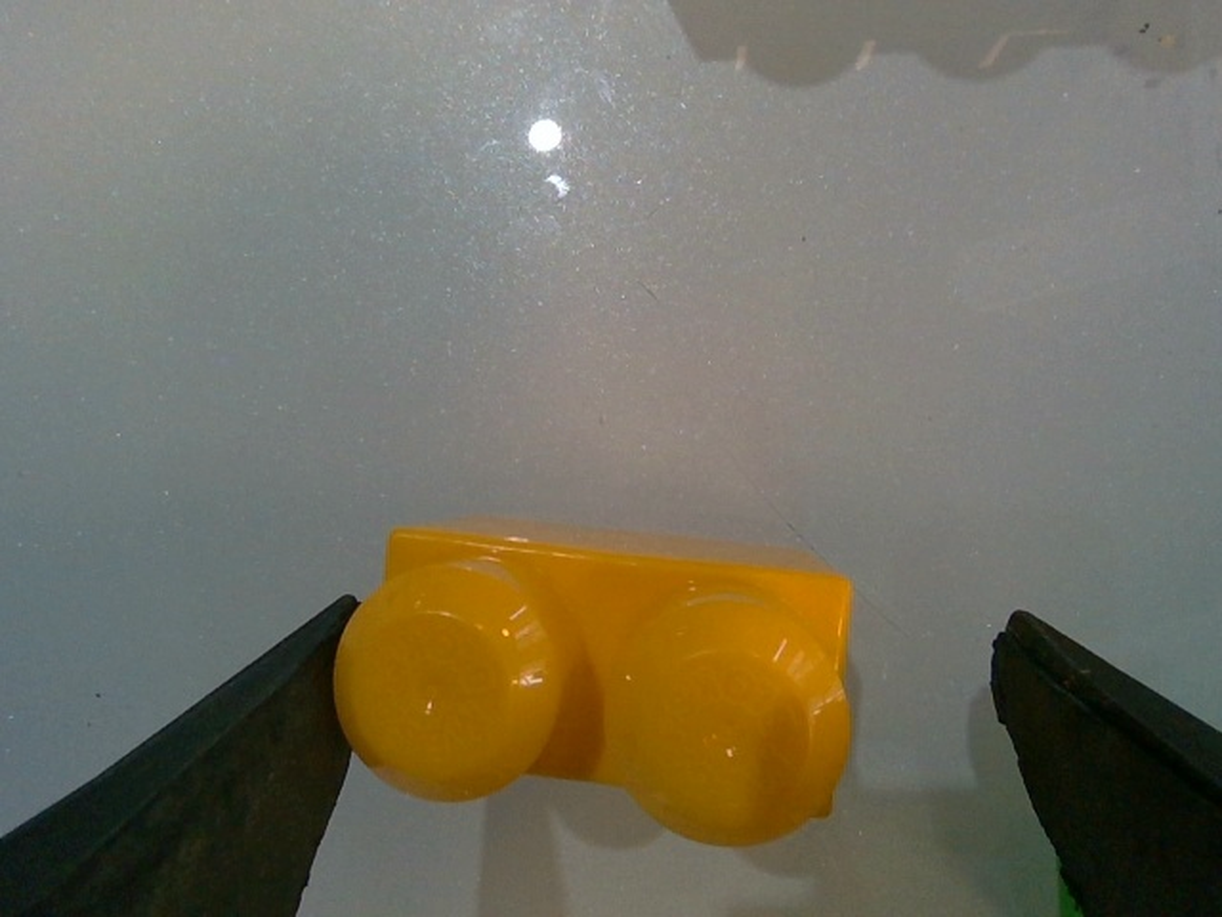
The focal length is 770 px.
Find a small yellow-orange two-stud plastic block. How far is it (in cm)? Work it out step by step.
Position in the image: (669, 669)
Edge pixels: (338, 654), (849, 706)
Span in pixels = sqrt((849 - 338)^2 + (706 - 654)^2) = 514 px
Real span ≈ 5.5 cm
Distance = focal length * real span / span in pixels = 770 * 5.5 / 514 = 8.2 cm
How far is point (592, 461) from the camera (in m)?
0.141
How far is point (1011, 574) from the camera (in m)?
0.131
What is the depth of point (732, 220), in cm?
14.0
